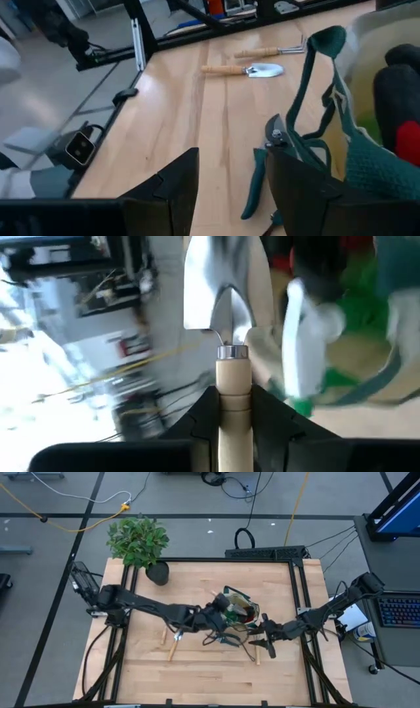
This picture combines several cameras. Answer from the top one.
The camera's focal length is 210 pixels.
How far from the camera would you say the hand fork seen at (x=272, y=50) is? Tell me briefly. The camera is separated from the hand fork seen at (x=272, y=50) by 18.0 inches.
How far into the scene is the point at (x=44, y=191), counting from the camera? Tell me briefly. The camera is separated from the point at (x=44, y=191) by 25.0 inches.
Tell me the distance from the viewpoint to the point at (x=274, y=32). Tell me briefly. In camera coordinates, the point at (x=274, y=32) has a depth of 21.9 inches.
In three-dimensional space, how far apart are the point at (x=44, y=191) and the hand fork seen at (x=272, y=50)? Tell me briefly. Going straight from the point at (x=44, y=191) to the hand fork seen at (x=272, y=50) covers 29.5 inches.
